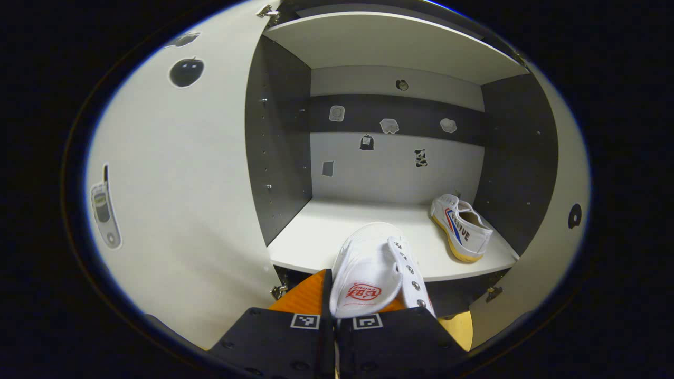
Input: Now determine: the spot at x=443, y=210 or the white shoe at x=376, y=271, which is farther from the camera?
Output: spot at x=443, y=210
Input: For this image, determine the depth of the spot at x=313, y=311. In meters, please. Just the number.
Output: 0.070
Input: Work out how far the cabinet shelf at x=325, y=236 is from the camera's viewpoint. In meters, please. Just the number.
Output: 0.306
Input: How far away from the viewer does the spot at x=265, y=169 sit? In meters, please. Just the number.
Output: 0.246
